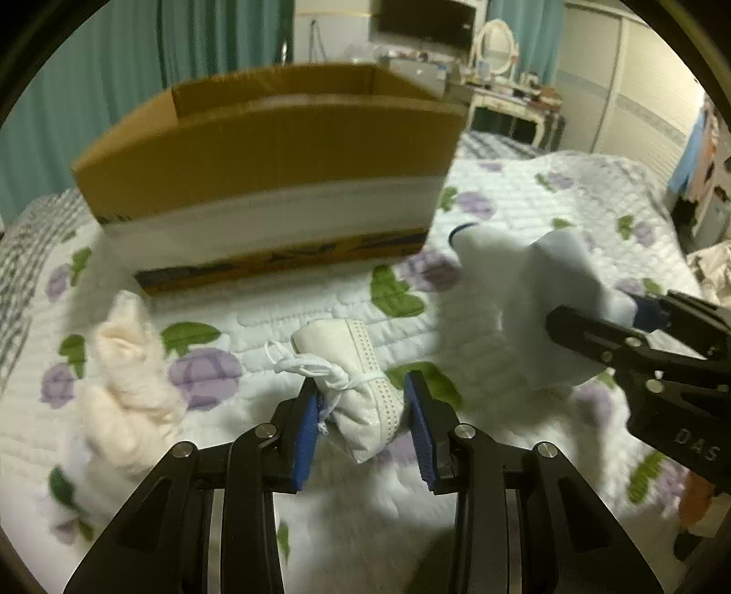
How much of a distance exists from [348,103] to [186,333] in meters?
0.153

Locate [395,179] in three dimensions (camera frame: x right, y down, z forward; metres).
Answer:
(0.017, -0.066, 0.136)

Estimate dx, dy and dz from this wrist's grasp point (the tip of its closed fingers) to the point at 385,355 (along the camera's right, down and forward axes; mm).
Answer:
(13, -8, 27)

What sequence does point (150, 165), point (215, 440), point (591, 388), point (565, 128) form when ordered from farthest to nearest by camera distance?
point (565, 128), point (591, 388), point (215, 440), point (150, 165)

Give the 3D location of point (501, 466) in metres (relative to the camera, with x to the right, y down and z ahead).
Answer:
(0.035, 0.041, 0.058)

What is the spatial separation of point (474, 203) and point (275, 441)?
269 millimetres

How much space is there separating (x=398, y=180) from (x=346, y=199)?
3.0 centimetres

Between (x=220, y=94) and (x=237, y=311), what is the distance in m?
0.216

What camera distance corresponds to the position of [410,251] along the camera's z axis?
19.2 cm

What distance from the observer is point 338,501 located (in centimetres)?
10.7

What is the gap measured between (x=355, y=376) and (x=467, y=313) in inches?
4.26

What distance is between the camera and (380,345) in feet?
0.528

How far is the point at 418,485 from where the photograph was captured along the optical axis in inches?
4.41

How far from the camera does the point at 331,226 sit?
5.95 inches

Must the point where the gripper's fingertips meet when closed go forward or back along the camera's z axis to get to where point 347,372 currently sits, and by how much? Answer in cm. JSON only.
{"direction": "back", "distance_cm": 2.9}

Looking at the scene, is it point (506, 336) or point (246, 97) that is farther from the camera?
point (246, 97)

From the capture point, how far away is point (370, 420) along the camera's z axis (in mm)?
95

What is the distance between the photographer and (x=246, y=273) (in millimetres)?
163

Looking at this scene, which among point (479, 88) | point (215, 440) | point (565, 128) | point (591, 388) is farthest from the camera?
point (565, 128)

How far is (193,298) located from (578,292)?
0.742ft

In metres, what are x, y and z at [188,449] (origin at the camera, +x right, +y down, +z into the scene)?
(-0.050, 0.041, 0.062)

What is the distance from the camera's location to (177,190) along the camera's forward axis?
4.01 inches

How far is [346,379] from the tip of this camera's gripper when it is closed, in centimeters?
3.3

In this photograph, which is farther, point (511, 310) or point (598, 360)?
point (511, 310)

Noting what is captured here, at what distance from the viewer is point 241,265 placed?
6.10 inches

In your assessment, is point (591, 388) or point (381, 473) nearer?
point (381, 473)

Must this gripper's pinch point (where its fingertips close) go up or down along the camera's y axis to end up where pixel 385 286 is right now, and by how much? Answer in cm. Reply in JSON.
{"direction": "up", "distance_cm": 4.8}
